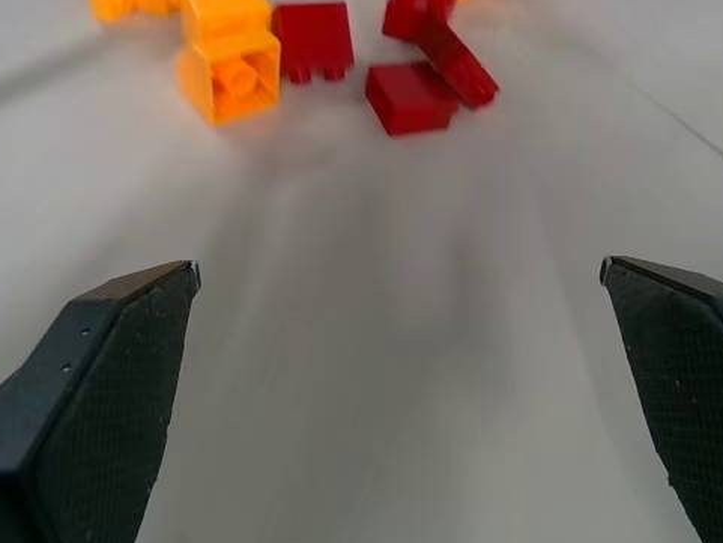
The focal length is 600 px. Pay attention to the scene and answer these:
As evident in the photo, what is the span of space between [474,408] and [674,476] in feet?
0.326

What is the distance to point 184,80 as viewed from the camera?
0.762 feet

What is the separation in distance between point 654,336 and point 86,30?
0.257 metres

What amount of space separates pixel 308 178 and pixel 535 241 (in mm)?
90

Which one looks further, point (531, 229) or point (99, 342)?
point (531, 229)

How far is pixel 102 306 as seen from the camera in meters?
0.075

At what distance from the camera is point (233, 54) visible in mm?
212

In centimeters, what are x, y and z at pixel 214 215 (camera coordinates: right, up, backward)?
(-5.2, 2.0, -20.9)

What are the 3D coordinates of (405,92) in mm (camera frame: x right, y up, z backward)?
(18, 74, -241)

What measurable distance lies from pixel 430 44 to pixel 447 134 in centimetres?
4.3

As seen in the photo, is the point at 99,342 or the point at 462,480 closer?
the point at 99,342

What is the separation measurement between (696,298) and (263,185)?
0.554ft

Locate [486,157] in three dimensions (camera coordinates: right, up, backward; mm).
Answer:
(54, 49, -251)

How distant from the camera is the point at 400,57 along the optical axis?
277 millimetres

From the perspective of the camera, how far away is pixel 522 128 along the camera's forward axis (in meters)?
0.267

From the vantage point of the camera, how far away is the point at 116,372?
72 mm

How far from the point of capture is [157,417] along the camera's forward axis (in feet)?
0.276

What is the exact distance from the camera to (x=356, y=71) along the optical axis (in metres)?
0.266

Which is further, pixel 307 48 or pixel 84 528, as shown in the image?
pixel 307 48

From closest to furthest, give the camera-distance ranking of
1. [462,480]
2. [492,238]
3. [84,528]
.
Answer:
[84,528] → [462,480] → [492,238]

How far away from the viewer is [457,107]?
24.8 cm

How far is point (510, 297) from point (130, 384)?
0.154 metres

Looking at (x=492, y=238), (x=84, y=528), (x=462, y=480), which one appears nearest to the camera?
(x=84, y=528)
